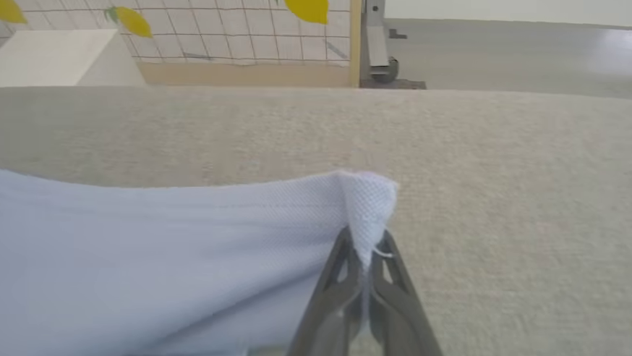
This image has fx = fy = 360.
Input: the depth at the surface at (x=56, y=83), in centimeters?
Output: That's 65.1 centimeters.
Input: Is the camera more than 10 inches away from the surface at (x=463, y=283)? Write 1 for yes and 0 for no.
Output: 0
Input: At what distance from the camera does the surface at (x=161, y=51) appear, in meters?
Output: Depth: 0.785 meters.
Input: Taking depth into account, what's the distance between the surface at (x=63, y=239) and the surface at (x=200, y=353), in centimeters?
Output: Straight line: 8.7 centimeters.
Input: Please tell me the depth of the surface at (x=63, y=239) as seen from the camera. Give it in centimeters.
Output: That's 17.2 centimeters.
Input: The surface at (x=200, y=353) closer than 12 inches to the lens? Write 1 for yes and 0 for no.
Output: 1
